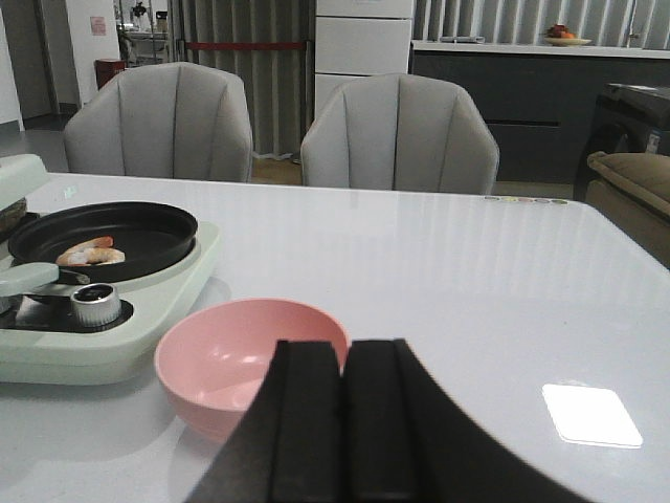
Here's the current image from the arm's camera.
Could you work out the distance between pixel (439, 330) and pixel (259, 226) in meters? about 0.333 m
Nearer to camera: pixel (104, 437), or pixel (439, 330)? pixel (104, 437)
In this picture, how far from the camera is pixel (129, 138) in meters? about 1.352 m
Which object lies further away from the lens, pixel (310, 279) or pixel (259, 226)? pixel (259, 226)
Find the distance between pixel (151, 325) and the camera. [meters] about 0.382 m
